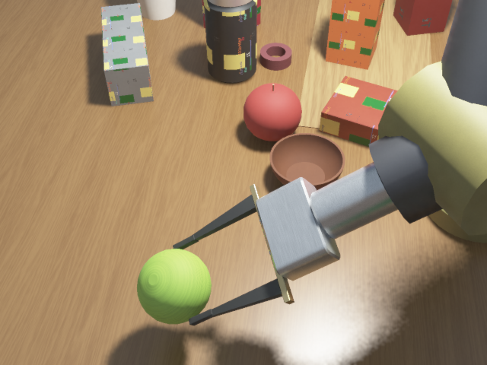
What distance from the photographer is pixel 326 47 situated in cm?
102.8

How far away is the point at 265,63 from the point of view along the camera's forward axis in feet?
3.23

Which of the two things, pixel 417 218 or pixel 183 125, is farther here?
pixel 183 125

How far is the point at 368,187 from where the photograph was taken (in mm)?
507

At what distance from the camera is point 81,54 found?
1023 millimetres

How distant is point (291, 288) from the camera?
2.276 feet

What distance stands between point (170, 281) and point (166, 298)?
0.02 metres

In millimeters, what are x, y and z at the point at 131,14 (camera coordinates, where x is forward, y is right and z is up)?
(980, -184, 275)

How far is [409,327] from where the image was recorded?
2.158 ft

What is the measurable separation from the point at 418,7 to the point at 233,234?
54.2 centimetres

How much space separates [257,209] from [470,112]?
0.21 m

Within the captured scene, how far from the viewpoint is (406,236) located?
745mm

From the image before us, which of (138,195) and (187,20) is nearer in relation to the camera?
(138,195)

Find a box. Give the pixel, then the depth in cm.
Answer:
(125,55), 90.2 cm

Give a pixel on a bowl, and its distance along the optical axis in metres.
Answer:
(307, 159), 0.832 metres

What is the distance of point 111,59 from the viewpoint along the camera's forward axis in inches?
35.19

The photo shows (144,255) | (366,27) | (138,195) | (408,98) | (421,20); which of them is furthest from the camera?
(421,20)

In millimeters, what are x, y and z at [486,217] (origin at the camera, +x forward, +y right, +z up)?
(477, 193, -28)

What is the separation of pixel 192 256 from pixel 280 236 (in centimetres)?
10.0
